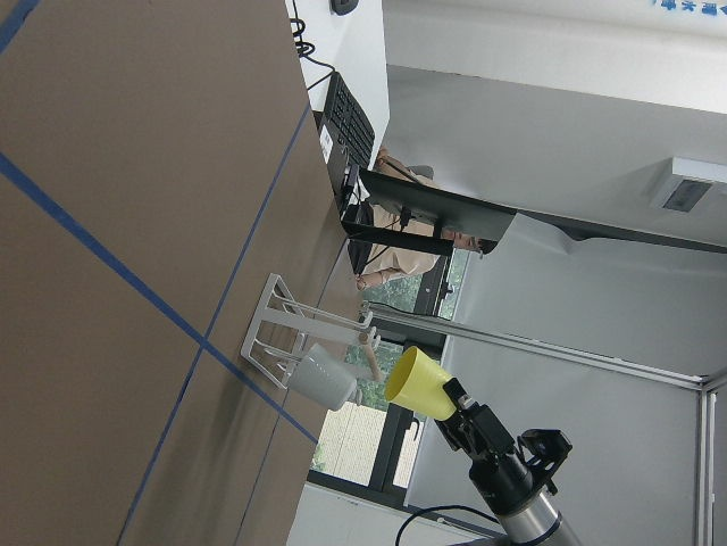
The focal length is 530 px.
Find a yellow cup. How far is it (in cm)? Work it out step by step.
Location: (417, 378)
Opposite edges: (415, 410), (434, 362)
Apparent size = sqrt((434 - 415)^2 + (410 - 362)^2) = 52 px
Actual size ≈ 7.2 cm
Distance from the camera = focal length * actual size / apparent size = 530 * 7.2 / 52 = 73.4 cm
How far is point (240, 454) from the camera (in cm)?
83.5
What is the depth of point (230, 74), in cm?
56.7
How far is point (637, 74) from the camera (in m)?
2.206
